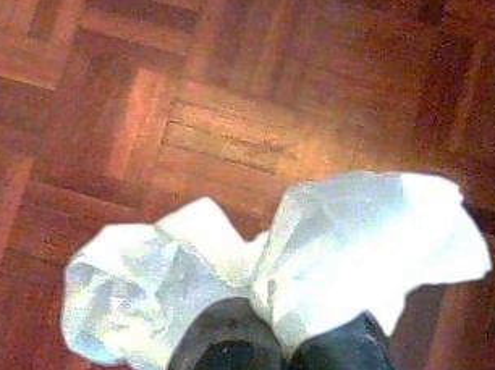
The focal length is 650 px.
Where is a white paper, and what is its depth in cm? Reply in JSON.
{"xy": [353, 241], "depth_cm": 8.3}
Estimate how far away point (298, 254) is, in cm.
8.2
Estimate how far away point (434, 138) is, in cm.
70.3
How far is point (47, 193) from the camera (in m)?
0.700
